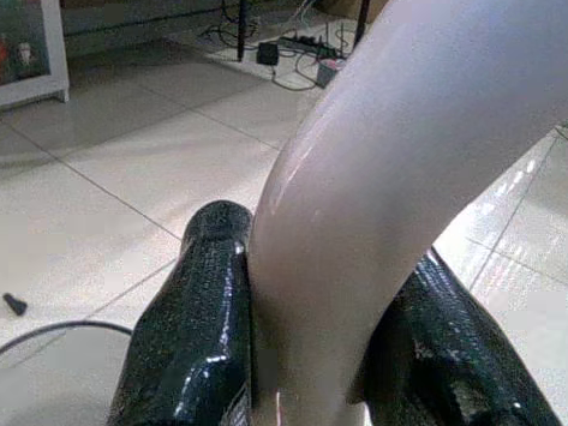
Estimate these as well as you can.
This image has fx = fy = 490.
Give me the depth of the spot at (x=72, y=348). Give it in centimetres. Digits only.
57.3

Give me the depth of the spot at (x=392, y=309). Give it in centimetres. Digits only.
6.4

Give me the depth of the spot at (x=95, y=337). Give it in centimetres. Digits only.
57.1

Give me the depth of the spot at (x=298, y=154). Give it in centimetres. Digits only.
6.0

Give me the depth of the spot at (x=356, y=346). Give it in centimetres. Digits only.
6.8

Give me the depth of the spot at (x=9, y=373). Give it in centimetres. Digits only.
53.9

